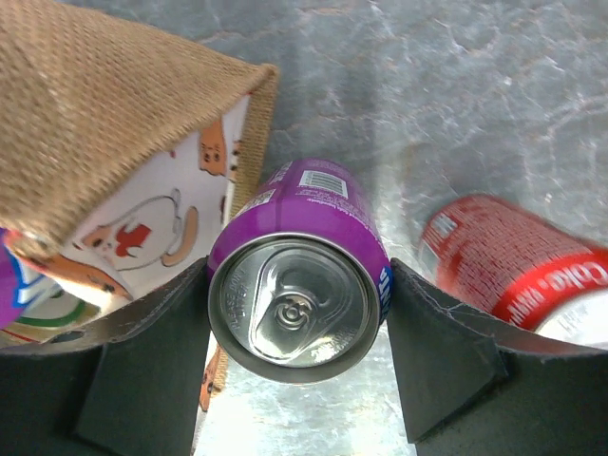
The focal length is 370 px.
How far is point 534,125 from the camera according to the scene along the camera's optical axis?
0.203 metres

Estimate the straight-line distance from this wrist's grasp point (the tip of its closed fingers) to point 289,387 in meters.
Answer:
0.146

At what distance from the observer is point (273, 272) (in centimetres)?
11.4

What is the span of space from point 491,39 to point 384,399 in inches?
9.20

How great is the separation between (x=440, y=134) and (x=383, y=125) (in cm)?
3.2

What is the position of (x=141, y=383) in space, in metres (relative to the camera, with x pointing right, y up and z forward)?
(-0.033, -0.031, 0.074)

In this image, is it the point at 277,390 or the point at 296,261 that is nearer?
the point at 296,261

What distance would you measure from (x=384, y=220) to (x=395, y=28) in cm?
10.5

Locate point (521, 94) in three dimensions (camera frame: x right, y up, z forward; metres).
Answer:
(0.117, 0.073, 0.199)

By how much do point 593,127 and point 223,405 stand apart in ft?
0.959

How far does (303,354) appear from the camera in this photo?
0.393 ft

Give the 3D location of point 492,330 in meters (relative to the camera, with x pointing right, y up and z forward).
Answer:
(0.042, -0.022, 0.081)

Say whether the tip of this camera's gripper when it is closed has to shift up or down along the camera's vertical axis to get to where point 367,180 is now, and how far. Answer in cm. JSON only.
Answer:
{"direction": "up", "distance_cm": 4.5}

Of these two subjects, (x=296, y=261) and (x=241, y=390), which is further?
(x=241, y=390)

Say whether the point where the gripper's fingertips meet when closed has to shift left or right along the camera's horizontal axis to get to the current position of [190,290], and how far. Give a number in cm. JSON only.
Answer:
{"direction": "left", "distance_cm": 3.2}

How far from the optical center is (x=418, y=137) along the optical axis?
20.8 centimetres

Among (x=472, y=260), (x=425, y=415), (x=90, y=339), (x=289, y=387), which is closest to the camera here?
(x=90, y=339)

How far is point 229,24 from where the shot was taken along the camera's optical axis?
0.195 m

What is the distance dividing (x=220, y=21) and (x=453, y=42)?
0.123 m

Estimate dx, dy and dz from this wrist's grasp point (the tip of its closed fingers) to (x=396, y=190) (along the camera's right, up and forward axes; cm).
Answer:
(5.6, 3.9, 6.8)

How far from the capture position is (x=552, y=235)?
0.448 feet

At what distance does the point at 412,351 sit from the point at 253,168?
0.442 ft

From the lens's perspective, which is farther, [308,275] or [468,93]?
[468,93]

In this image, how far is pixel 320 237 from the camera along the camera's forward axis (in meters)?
0.109

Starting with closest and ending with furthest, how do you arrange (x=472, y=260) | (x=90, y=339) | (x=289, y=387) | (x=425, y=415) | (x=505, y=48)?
1. (x=90, y=339)
2. (x=425, y=415)
3. (x=472, y=260)
4. (x=505, y=48)
5. (x=289, y=387)

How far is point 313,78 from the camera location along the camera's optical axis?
0.201 m

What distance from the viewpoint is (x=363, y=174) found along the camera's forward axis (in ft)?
0.706
